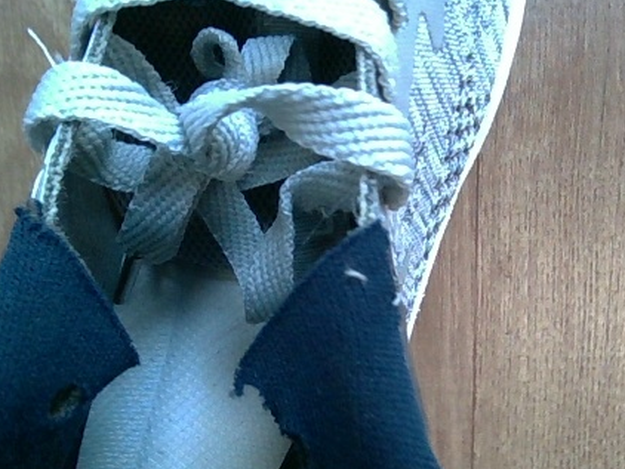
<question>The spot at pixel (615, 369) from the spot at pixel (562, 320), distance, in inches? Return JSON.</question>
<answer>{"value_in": 0.8}</answer>
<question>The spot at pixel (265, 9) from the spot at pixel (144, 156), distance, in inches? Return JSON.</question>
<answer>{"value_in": 1.2}</answer>
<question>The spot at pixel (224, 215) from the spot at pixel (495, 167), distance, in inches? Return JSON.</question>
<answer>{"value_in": 3.7}</answer>
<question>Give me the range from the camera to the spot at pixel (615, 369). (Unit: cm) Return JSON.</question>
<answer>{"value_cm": 16.4}</answer>
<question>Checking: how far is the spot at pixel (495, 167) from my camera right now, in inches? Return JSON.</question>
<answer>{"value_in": 6.4}</answer>
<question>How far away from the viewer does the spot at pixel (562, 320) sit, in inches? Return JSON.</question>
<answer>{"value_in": 6.4}</answer>
